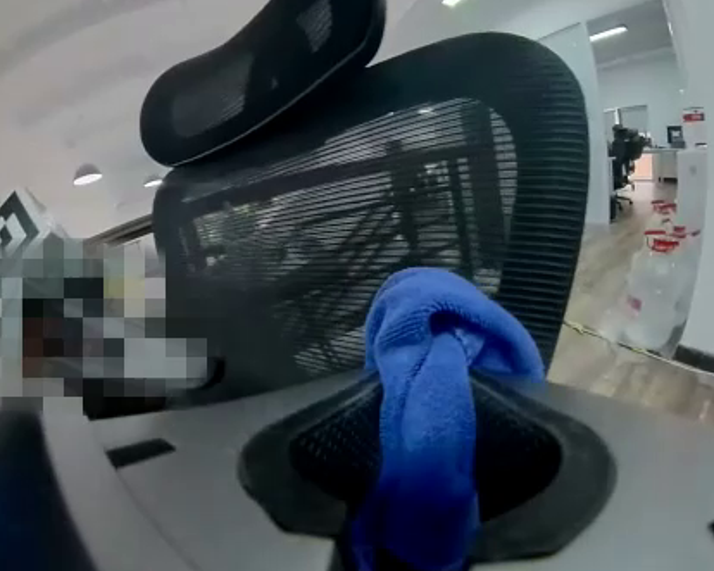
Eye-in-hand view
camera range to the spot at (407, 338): 9.1 centimetres
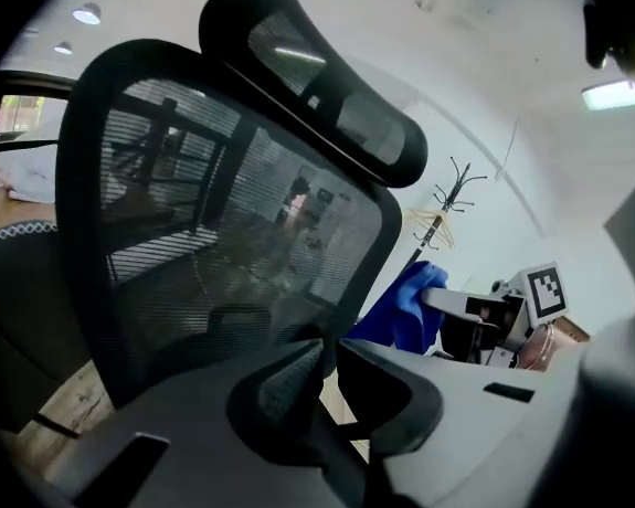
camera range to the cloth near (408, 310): 17.9 centimetres
